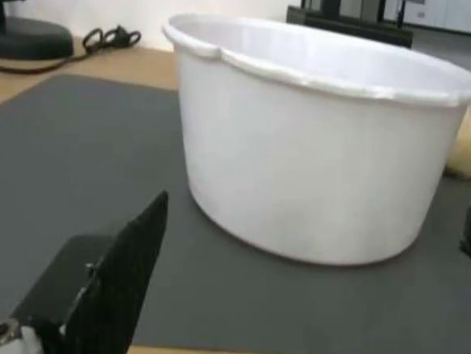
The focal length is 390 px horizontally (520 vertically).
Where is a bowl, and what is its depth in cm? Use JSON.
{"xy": [317, 144], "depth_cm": 20.4}
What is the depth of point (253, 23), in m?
0.371
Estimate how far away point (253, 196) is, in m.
0.229
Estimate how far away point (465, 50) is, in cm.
296.4
